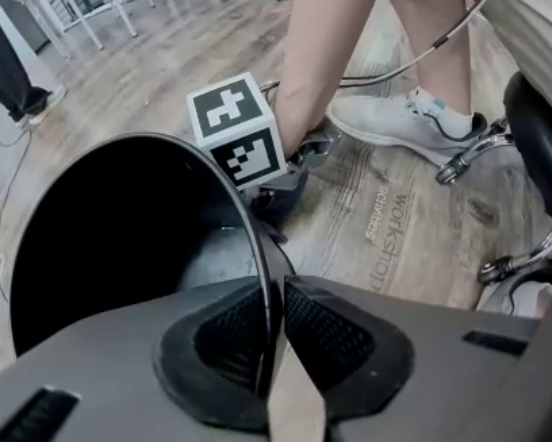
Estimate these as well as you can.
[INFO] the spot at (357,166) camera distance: 14.3 inches
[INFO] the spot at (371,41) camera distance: 18.5 inches
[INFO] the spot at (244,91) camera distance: 5.6 inches
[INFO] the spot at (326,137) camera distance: 8.9 inches
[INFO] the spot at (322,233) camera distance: 13.4 inches
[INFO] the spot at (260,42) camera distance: 20.8 inches
